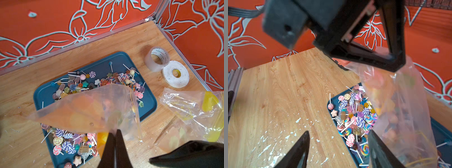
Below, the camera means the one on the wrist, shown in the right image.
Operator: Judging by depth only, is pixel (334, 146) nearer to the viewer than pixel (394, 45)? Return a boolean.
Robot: false
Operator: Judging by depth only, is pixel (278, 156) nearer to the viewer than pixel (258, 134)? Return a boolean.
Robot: true
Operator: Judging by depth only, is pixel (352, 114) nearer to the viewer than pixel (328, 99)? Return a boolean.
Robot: true
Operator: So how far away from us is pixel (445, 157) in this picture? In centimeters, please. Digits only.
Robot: 24.3
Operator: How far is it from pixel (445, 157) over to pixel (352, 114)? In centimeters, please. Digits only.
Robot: 24.9
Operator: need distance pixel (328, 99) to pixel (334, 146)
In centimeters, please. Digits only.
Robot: 15.8
